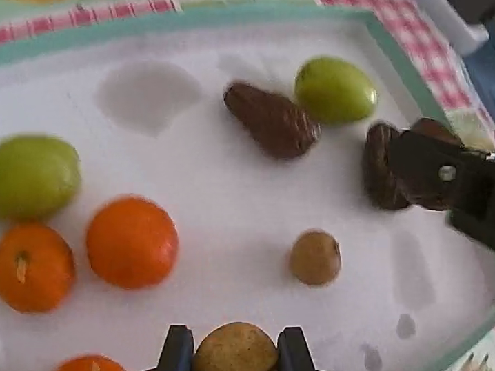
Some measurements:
Compare the small brown fruit at (316, 256) and the green fruit at (25, 178). Which is longer in real life?
Answer:
The green fruit
left or right: which way does the white tray at (416, 293) go to reach the wrinkled dark avocado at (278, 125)?
Answer:
Left
With the gripper camera view in mind, would the wrinkled dark avocado be narrower than 6.7cm? True or false?
Answer:
True
To reach the white tray at (416, 293), which way would the small brown fruit at (316, 256) need to slide across the image, right or left?
Answer:
Right
I need the image direction: is the small brown fruit at (316, 256) up or down from the wrinkled dark avocado in this shot?
Answer:
Down
Could you check if the green fruit at (25, 178) is to the left or right of the small brown fruit at (316, 256) in this image?
Answer:
Left
is the green fruit at (25, 178) down or up from the white tray at (416, 293) in the frame
Answer:
Up
depth check: moving the green fruit at (25, 178) to the white tray at (416, 293), does it go closer to the camera or farther from it?
Answer:
Farther
